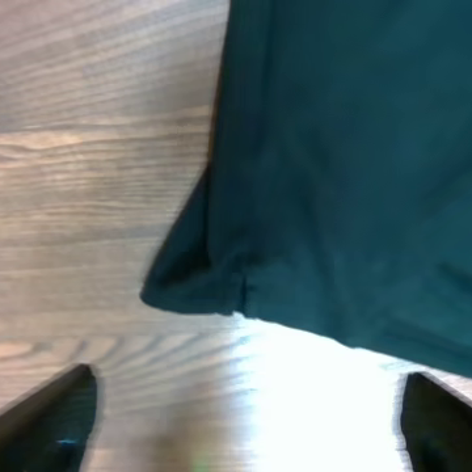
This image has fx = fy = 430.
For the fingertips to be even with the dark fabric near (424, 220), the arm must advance 18.4 centimeters.
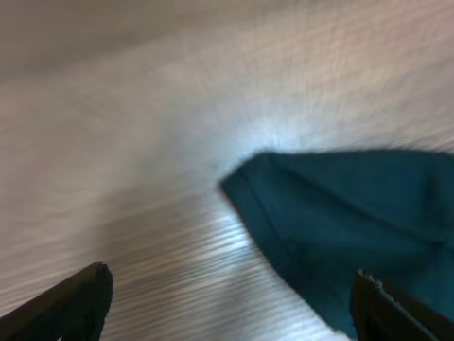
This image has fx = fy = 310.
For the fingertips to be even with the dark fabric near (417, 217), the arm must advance 10.9 centimeters.
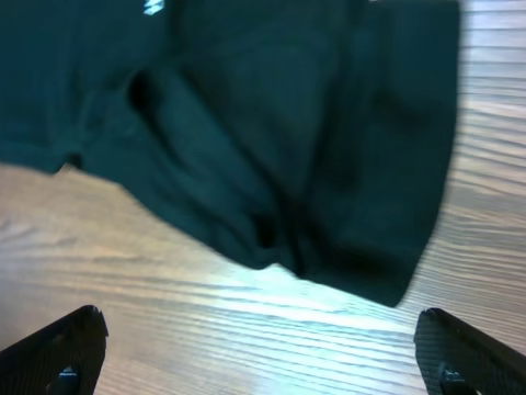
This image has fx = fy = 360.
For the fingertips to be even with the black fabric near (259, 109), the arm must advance 17.6 centimeters.
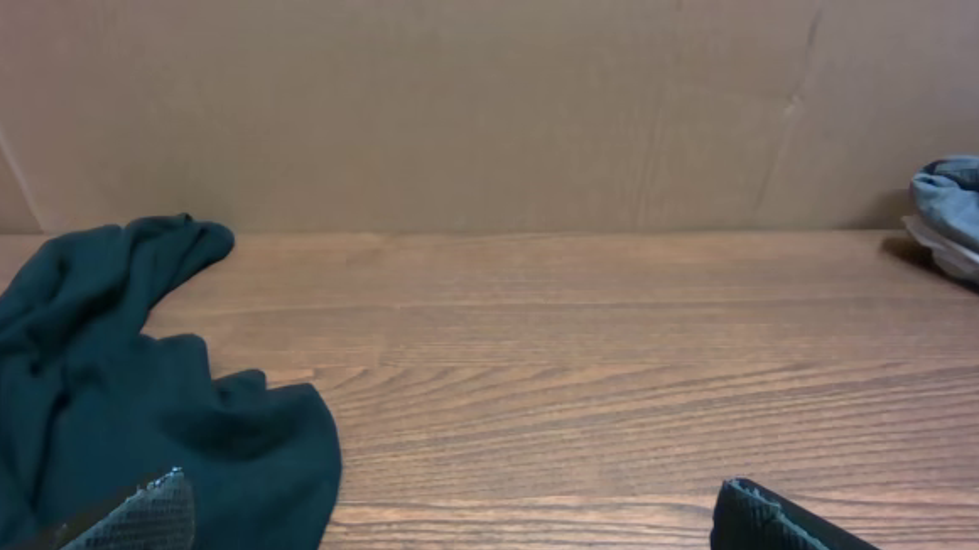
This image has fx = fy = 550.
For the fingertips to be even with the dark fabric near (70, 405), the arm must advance 19.1 centimeters.
